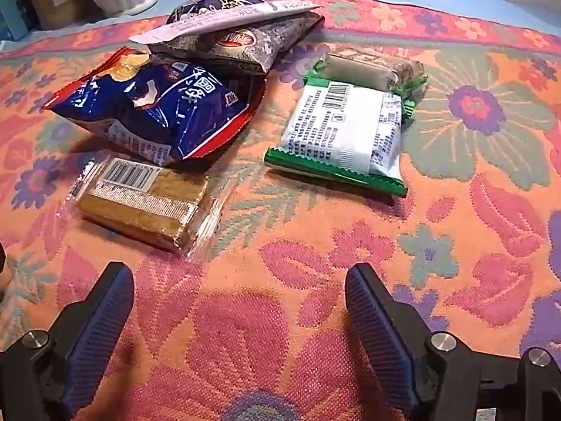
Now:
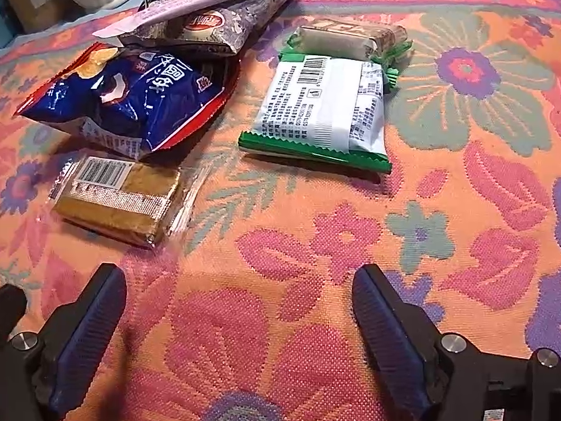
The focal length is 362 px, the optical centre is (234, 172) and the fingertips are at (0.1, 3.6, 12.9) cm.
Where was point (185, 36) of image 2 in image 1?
[217, 51]
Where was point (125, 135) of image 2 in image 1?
[152, 140]
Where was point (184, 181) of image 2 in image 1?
[210, 190]
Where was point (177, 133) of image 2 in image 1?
[206, 144]
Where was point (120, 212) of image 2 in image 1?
[147, 214]
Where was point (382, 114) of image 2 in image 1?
[399, 142]
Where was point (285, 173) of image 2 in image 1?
[306, 190]
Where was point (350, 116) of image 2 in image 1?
[371, 142]
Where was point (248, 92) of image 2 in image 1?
[272, 111]
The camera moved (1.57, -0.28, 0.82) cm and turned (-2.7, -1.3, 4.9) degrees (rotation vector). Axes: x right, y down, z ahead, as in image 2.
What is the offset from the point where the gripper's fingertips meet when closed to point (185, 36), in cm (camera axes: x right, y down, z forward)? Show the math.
Same point in image 1: (217, 51)
Lens distortion: small
With the camera's turn undone = (217, 51) rotated by (2.7, 1.3, -4.9) degrees = (214, 33)
Shift in x = 214 - 185 = 29 px
Pixels from centre = 214 - 234 = -20 px
Depth = (focal length × move right - pixels from centre × move ahead) / shift = (362 × 1.57 - (-20) × 0.82) / 29 = (568.34 - (-16.4)) / 29 = 584.74 / 29 = 20.2 cm
Right of the camera ≈ -2.9 cm
Down from the camera ≈ -8.0 cm
From the fingertips = (right, down, depth) - fingertips = (-2.9, -8.0, 20.2) - (0.1, 3.6, 12.9) = (-3.0, -11.6, 7.3) cm
If I closed now, would that point be between the fingertips? no
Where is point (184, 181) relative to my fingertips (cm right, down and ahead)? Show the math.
Same point in image 1: (210, 190)
Lens distortion: small
With the camera's turn undone = (210, 190) rotated by (2.7, 1.3, -4.9) degrees = (219, 175)
Shift in x = 219 - 184 = 35 px
Pixels from centre = 219 - 234 = -15 px
Depth = (focal length × move right - pixels from centre × move ahead) / shift = (362 × 1.57 - (-15) × 0.82) / 35 = (568.34 - (-12.3)) / 35 = 580.64 / 35 = 16.6 cm
Right of the camera = (x - centre x) × depth / focal length = (184 - 234) × 16.6 / 362 = -2.3 cm
Down from the camera = (y - centre y) × depth / focal length = (181 - 172) × 16.6 / 362 = 0.4 cm
From the fingertips = (right, down, depth) - fingertips = (-2.3, 0.4, 16.6) - (0.1, 3.6, 12.9) = (-2.4, -3.2, 3.7) cm
If I closed now, would that point be between the fingertips? no
